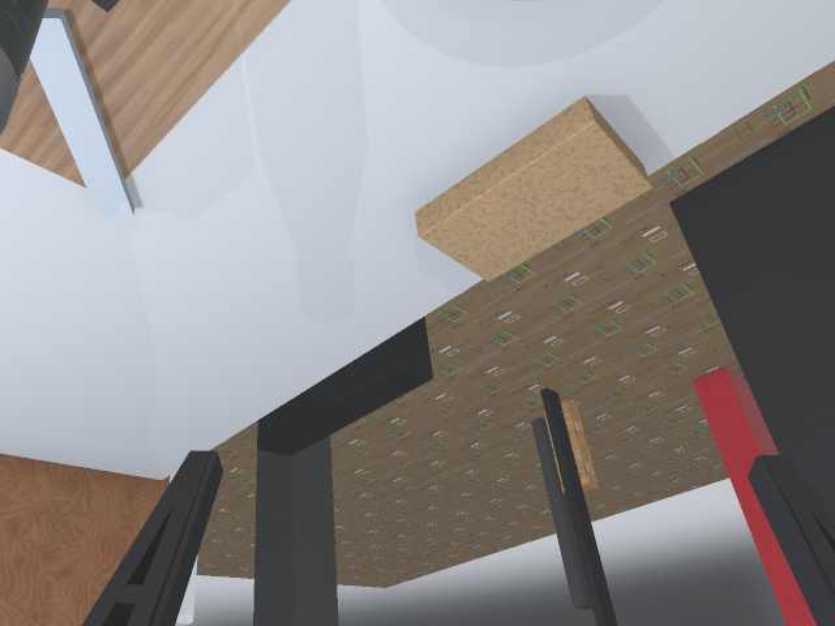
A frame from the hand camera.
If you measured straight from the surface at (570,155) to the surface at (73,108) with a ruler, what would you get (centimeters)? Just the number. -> 32
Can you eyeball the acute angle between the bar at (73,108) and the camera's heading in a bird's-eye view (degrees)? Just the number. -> 11
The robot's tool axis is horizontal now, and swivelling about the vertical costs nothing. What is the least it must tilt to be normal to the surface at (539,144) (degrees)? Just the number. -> 0
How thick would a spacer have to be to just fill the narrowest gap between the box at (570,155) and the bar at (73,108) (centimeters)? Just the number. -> 21
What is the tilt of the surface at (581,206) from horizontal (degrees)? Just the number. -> 0
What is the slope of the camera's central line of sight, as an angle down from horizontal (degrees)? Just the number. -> 33
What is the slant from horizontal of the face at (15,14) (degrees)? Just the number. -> 90
